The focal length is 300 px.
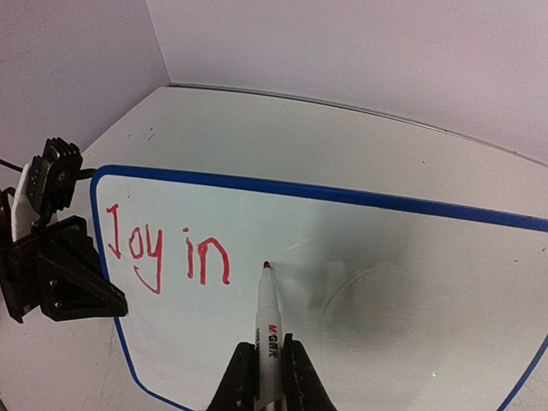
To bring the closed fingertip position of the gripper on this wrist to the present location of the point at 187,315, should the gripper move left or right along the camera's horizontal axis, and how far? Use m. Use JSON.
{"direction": "left", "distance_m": 0.052}

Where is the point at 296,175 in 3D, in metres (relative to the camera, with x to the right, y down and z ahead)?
(0.042, -0.045, 0.422)

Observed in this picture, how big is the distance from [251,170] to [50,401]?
1.398ft

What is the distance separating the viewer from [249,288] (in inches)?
5.93

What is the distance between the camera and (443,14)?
0.339 metres

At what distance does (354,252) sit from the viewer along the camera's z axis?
0.128 metres

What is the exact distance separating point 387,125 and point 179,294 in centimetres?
44.7

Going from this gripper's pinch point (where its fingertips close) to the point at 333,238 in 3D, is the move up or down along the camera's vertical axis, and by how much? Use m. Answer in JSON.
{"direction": "up", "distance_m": 0.037}

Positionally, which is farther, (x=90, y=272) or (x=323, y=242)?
(x=90, y=272)

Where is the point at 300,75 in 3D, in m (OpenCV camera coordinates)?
(0.068, -0.270, 0.564)

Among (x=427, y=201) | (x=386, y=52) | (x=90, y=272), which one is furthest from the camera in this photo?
(x=386, y=52)

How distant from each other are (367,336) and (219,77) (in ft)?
2.213

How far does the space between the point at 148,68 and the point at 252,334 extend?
0.735 m

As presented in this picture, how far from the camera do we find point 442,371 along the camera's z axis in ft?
0.432

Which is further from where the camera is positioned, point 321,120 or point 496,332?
point 321,120

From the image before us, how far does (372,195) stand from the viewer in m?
0.118

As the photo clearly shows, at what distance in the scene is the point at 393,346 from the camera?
137 millimetres

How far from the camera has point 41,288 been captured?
173 millimetres

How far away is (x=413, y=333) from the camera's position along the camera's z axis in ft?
0.430

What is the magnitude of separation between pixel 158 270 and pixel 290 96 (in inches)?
21.06

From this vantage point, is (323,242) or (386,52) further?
(386,52)

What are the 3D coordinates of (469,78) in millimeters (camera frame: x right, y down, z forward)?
(342, -219, 387)

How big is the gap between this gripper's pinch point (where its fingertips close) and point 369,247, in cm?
6.3

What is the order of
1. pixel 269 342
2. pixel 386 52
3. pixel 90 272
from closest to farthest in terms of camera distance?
pixel 269 342 → pixel 90 272 → pixel 386 52

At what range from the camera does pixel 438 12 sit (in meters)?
0.340

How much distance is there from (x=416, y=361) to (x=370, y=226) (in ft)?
0.289

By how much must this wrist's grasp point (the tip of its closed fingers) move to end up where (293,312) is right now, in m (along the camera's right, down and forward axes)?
(0.011, 0.004, 0.053)
